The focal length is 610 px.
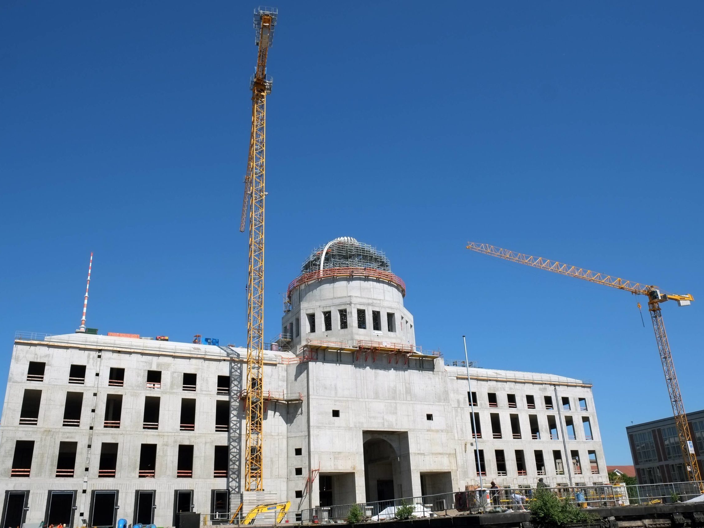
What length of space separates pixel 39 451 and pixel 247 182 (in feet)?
124

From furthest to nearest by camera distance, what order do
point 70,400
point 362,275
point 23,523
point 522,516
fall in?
point 362,275 > point 70,400 > point 23,523 > point 522,516

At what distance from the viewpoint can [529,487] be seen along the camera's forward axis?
225 feet

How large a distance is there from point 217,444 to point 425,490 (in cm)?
2486

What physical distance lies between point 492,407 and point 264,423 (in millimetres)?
31247

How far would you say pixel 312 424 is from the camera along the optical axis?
64606 mm

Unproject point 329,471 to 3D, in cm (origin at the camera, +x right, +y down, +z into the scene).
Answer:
(-238, 2165, 6368)

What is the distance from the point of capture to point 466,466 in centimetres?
7402

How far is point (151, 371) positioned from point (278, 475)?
1733cm

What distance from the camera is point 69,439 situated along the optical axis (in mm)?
57428

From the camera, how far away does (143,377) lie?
6258cm

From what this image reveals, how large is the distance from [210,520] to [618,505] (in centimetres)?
3651

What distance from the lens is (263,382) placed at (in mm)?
66793

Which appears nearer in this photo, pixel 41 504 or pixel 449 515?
pixel 449 515

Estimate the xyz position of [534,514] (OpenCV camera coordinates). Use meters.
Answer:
(11.02, 15.11, 37.10)

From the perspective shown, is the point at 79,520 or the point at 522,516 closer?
the point at 522,516

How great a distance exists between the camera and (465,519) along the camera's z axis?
125ft

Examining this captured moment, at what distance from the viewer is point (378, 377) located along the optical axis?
229 ft

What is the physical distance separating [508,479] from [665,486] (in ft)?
106

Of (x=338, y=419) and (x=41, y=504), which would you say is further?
(x=338, y=419)

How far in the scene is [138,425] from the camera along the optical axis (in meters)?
60.3

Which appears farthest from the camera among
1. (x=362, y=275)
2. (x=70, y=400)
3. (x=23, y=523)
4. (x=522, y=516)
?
(x=362, y=275)

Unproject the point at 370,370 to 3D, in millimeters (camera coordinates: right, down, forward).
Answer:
(2058, 12199, 69750)
